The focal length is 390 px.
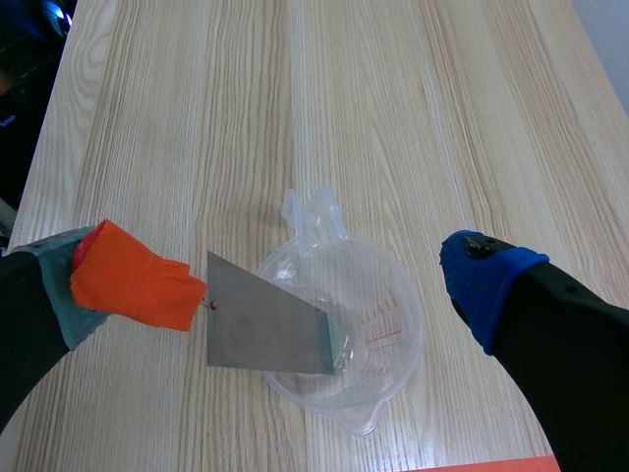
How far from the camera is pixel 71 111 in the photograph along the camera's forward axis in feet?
1.018

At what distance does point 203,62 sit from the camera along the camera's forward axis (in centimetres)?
35.7

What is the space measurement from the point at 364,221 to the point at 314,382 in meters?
0.131

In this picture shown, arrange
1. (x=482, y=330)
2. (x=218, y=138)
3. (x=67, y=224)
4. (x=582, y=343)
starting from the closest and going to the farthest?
(x=582, y=343)
(x=482, y=330)
(x=67, y=224)
(x=218, y=138)

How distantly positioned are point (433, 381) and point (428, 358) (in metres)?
0.016

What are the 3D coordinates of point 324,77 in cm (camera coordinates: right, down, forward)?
(0.4, -15.4, 37.8)

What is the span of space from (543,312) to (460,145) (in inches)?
12.90

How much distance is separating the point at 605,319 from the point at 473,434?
24.6cm

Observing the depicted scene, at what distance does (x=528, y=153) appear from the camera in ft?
1.272

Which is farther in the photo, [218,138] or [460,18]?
[460,18]

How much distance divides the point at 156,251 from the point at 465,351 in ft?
0.791

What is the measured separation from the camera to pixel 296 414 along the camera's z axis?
25.1cm

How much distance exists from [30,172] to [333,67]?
10.99 inches

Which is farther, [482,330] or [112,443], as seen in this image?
[112,443]

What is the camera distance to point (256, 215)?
0.995 ft

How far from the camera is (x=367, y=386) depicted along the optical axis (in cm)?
19.4

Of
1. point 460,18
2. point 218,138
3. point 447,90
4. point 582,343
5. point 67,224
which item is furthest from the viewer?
point 460,18

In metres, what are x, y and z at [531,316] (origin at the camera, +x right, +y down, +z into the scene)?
(0.045, 0.018, 0.081)

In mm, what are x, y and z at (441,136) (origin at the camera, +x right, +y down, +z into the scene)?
(119, -95, 375)

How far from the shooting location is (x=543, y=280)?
0.260 ft

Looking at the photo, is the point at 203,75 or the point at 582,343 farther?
the point at 203,75

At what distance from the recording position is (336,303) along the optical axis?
0.285 metres

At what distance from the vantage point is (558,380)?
2.92 inches
